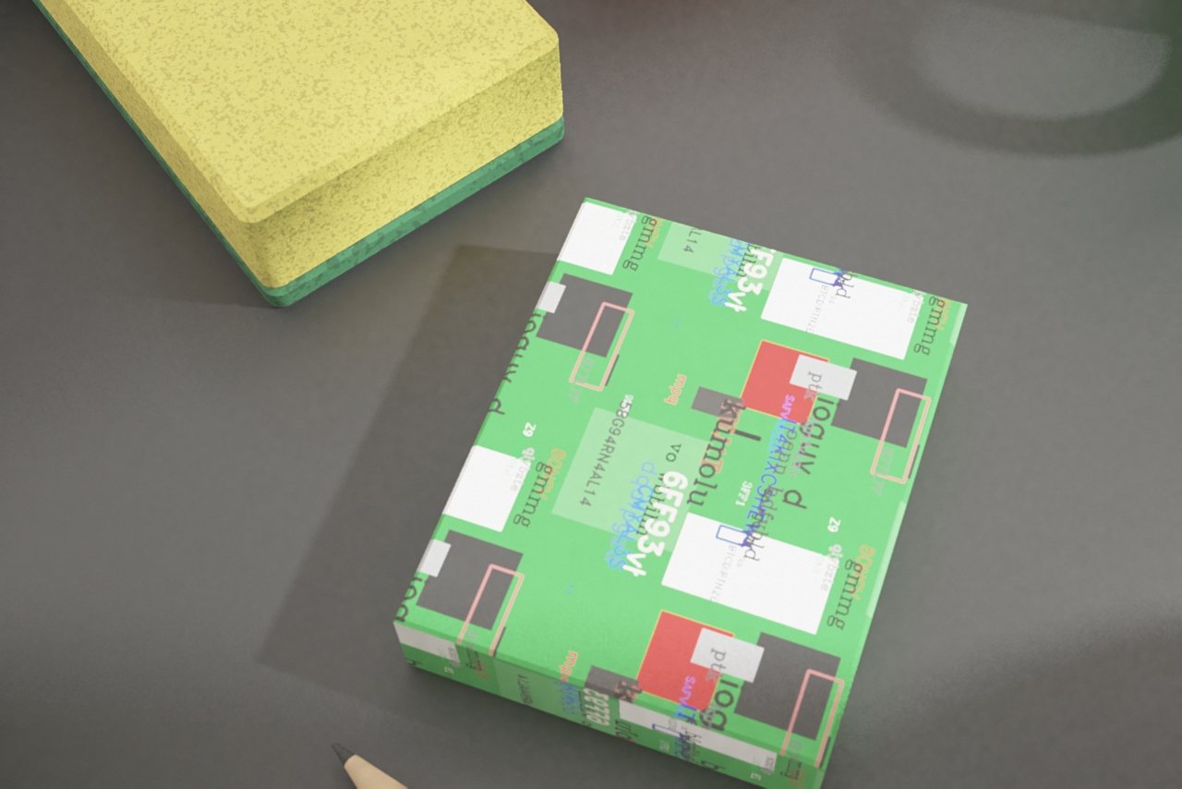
### Figure out whether pixel (492, 639) or pixel (521, 6) is nearer the camera.
Pixel (492, 639).

### Tell me how far into the scene the box seen at (686, 495) sits, measured from the camera. In inches, please. Roughly is fine.
11 inches.

### depth from camera for pixel (969, 91)
In inches, please. Roughly is fine.
14 inches.

### Camera distance of pixel (850, 612)? In inches, please. Roughly is fine.
11 inches.

### Estimate the distance between the camera and pixel (60, 43). In inches, please. Roughly is fine.
15 inches.

### i need the depth for pixel (706, 443)
In inches, please. Roughly is fine.
12 inches.

### Estimate the distance between the camera and pixel (182, 533). In inches, please. Roughly is fine.
12 inches.

